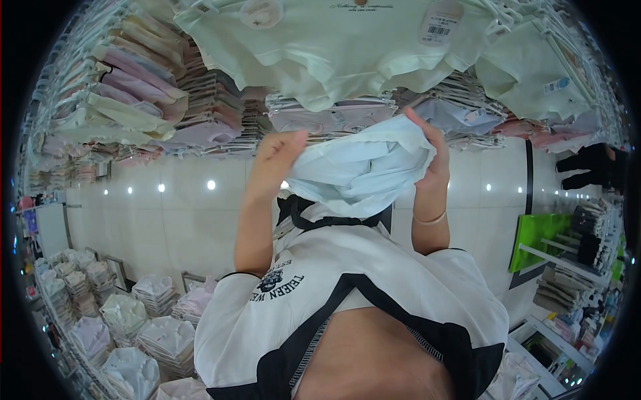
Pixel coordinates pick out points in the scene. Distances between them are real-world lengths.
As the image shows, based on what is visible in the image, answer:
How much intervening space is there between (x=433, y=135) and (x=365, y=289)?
0.585ft

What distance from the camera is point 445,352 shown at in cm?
12.2

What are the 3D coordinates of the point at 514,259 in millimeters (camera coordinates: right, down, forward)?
(1875, 559, 1356)

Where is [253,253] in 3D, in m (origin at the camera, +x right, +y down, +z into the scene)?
(-0.117, 0.078, 0.300)

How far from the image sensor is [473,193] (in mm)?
1261

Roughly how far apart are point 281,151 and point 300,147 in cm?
2.0

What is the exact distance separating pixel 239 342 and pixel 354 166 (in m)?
0.231

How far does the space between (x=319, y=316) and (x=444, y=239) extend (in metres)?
0.250

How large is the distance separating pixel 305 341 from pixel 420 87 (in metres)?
0.332

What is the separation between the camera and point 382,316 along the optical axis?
184 millimetres

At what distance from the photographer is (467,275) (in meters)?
0.224

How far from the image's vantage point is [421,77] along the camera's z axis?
0.207 metres

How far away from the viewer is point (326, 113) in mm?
438

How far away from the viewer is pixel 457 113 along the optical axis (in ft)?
1.425

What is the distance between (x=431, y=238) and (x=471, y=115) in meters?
0.414

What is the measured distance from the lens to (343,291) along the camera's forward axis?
0.200 metres

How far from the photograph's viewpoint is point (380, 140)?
0.619ft

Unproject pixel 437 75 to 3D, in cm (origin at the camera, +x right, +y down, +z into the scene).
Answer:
(14.4, -16.9, 20.2)
